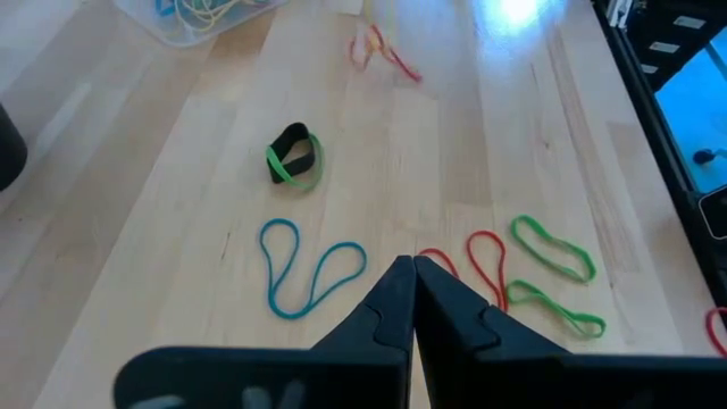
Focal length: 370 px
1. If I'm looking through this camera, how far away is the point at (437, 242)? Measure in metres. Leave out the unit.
0.290
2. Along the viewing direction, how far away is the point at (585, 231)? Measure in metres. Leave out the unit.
0.316
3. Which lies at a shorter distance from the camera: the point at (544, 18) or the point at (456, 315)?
point at (456, 315)
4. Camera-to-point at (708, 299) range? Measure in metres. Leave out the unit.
0.298
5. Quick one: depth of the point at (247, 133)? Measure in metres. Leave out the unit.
0.319
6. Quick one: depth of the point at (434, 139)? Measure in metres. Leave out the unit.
0.347
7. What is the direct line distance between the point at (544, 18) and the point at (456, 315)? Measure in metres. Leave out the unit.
0.548
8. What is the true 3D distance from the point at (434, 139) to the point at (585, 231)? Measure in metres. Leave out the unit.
0.155
